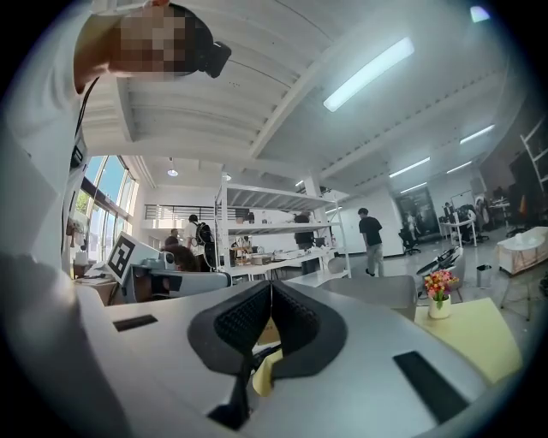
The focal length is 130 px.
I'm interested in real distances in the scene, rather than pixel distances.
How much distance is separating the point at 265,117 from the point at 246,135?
18.41 inches

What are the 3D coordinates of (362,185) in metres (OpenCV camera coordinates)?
(3.375, -1.186, 4.138)

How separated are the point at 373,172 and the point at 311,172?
7.795ft

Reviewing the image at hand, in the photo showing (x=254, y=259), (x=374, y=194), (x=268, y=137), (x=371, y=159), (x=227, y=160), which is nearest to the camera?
(x=254, y=259)

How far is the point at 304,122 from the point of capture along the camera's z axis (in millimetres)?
1768

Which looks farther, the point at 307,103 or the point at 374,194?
the point at 374,194

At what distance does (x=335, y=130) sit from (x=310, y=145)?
54.7 cm

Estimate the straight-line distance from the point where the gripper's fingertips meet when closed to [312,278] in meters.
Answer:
2.166

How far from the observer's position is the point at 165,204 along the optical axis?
630.6 centimetres

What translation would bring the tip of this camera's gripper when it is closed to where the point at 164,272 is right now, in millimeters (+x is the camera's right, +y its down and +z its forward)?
(-133, 20, 26)

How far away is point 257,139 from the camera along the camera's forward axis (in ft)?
6.387

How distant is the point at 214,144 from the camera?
1.924m

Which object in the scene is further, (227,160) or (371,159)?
(371,159)

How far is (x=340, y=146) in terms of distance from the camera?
2.343 metres

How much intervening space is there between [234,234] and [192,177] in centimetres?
743.9

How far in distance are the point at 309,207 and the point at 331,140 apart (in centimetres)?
141.2

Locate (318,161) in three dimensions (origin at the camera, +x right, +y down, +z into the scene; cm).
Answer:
(113.1, -133.8, 284.1)

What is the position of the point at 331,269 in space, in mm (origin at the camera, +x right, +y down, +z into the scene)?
(1029, 905, 2000)

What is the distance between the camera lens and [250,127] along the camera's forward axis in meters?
1.784

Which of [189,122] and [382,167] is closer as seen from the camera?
[189,122]

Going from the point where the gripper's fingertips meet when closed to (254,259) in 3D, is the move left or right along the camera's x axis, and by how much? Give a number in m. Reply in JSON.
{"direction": "left", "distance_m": 0.176}

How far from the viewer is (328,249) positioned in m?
1.969

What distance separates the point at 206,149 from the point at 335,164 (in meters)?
2.847

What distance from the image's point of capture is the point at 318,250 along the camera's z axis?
2.013 metres

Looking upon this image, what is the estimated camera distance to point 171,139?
1.580 metres

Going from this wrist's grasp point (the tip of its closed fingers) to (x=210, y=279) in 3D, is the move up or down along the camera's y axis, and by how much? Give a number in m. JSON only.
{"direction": "down", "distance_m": 0.028}

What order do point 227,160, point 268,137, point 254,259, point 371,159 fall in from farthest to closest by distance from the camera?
point 371,159 → point 227,160 → point 268,137 → point 254,259
